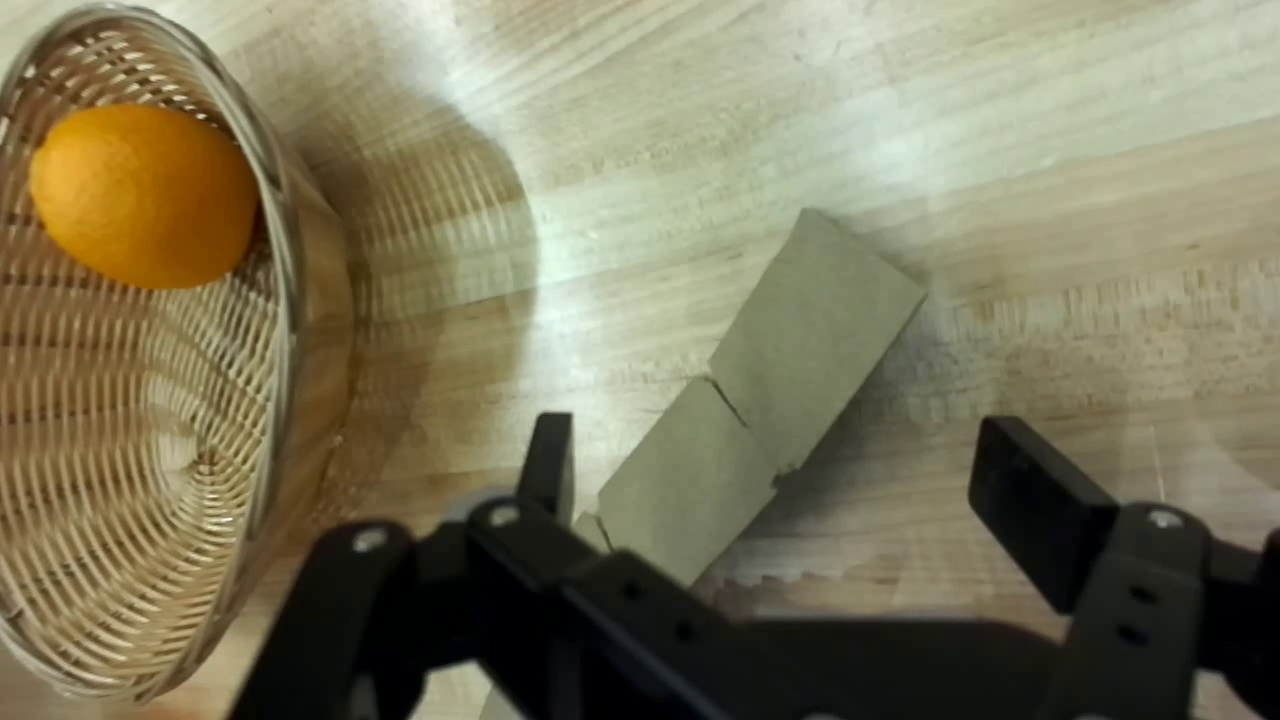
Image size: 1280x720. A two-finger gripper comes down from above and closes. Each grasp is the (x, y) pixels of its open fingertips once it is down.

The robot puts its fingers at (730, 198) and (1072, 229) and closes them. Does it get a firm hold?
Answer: No

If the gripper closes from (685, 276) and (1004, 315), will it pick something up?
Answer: Yes

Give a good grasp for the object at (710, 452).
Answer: [[674, 346], [844, 482]]

